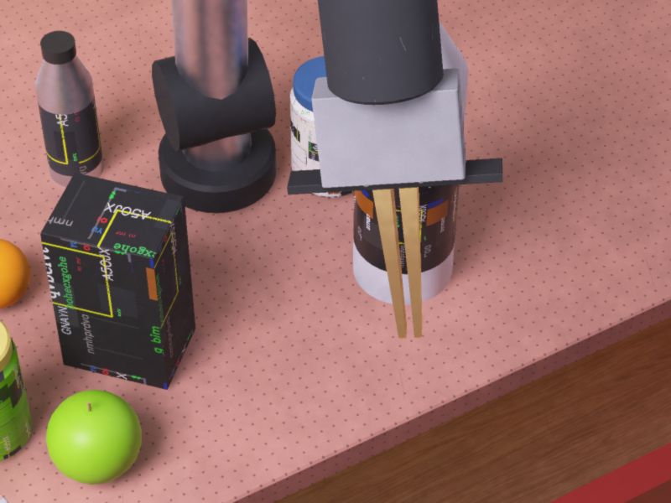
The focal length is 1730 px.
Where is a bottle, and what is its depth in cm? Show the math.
Position in the image: (67, 111)
Edges: (40, 111), (94, 103)
Apparent size = √((94 - 40)² + (111 - 103)²) = 55 px
Real size ≈ 4.9 cm
Distance from the camera = focal length × real size / apparent size = 1730 × 4.9 / 55 = 154.1 cm
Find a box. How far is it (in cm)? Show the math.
Position in the image: (120, 279)
Edges: (50, 287), (190, 275)
Apparent size = √((190 - 50)² + (287 - 275)²) = 141 px
Real size ≈ 11.6 cm
Distance from the camera = focal length × real size / apparent size = 1730 × 11.6 / 141 = 142.3 cm
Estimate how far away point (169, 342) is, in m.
1.41
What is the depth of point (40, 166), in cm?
161.7
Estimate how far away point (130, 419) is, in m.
1.35
